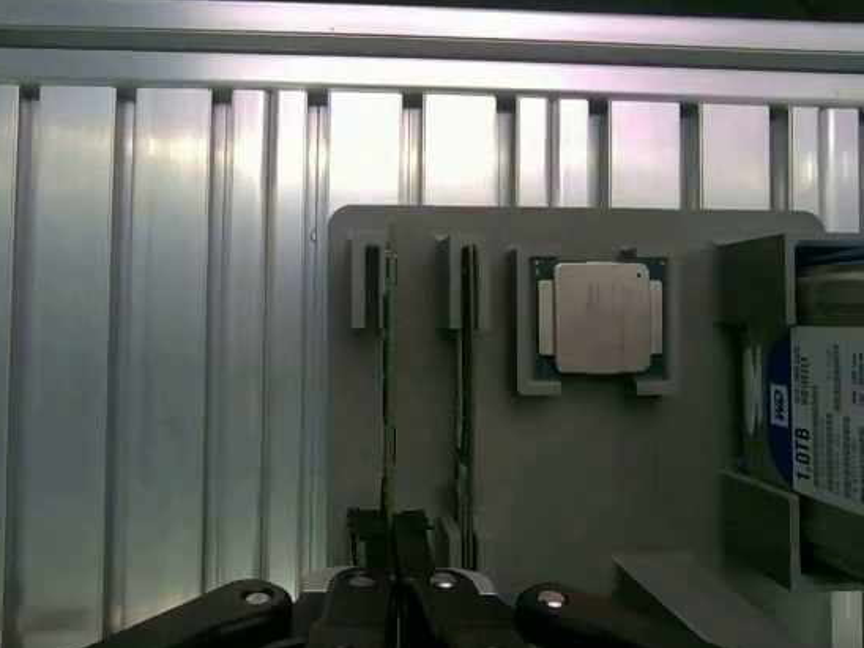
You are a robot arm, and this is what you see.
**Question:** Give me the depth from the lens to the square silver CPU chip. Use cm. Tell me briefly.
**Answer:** 23.8 centimetres, roughly.

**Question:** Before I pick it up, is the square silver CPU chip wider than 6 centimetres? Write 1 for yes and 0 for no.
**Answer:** 0

